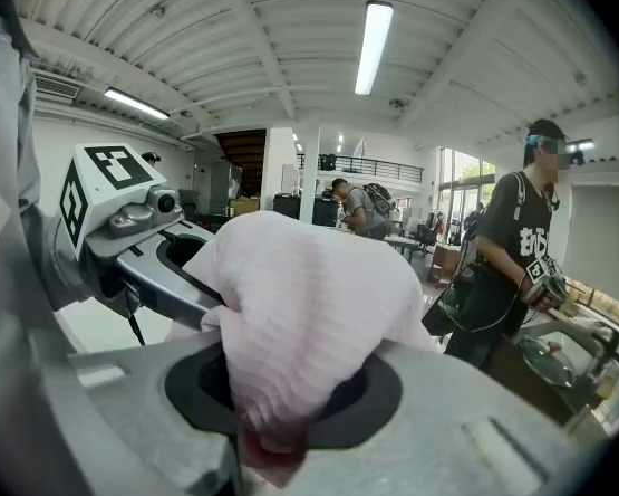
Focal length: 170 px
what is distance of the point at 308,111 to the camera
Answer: roughly 244.5 centimeters
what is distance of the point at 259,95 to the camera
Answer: roughly 198.7 centimeters
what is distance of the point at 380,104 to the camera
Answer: roughly 204.8 centimeters
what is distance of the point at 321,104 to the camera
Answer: roughly 226.2 centimeters
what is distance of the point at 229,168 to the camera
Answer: roughly 305.7 centimeters
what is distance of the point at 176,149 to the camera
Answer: roughly 318.0 centimeters
